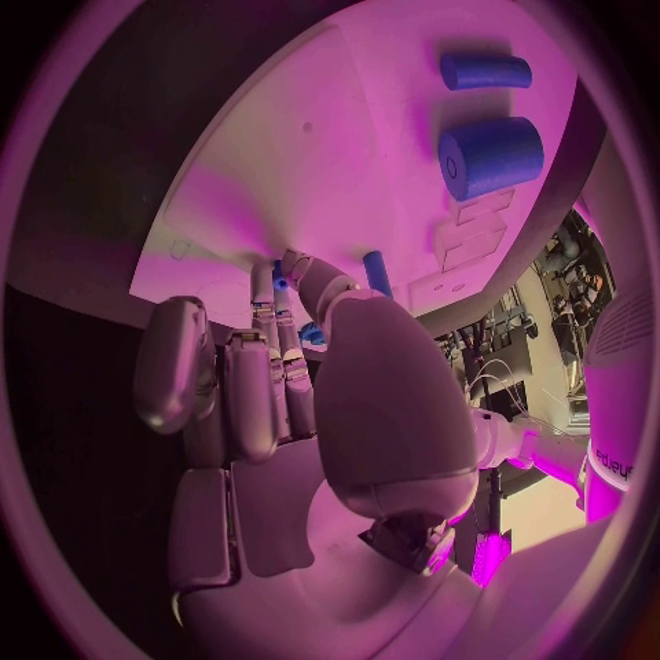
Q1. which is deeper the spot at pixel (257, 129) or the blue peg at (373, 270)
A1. The blue peg at (373, 270).

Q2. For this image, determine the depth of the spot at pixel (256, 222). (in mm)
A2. 105 mm.

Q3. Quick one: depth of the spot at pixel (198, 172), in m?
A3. 0.067 m.

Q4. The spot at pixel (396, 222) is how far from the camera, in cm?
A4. 12.9 cm.

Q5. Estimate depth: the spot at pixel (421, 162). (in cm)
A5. 8.7 cm.

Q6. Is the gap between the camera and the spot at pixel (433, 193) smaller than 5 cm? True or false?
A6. False.

